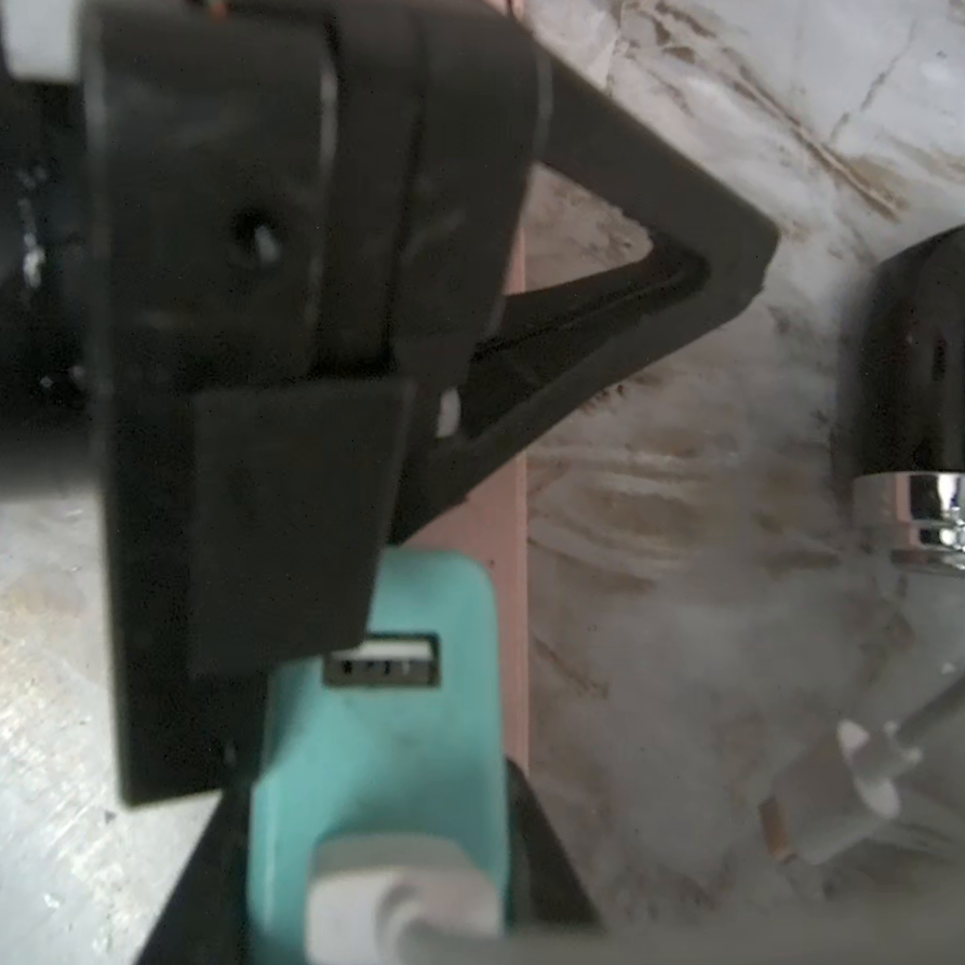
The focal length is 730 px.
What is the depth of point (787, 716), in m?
0.157
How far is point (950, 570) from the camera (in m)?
0.149
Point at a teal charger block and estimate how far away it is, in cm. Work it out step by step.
Position in the image: (403, 785)
Edges: (258, 779), (506, 779)
Size in the image = 506 - 258 = 248 px
Physical size ≈ 2.4 cm
Distance = focal length * physical size / size in the image = 730 * 2.4 / 248 = 7.1 cm
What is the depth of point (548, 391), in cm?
11.1
